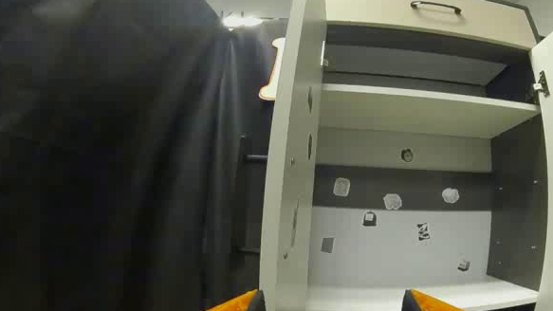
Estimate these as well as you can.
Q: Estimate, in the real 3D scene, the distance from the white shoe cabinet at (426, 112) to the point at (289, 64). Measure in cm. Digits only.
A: 46.0
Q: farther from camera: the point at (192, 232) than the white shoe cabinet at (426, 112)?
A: Yes.
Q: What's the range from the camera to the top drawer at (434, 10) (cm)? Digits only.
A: 53.0
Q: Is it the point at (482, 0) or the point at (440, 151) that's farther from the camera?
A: point at (440, 151)
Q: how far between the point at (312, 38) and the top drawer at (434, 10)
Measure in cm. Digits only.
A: 38.4
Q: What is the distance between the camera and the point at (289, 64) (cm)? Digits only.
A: 26.2
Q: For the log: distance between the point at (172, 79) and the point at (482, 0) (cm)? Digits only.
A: 93.8
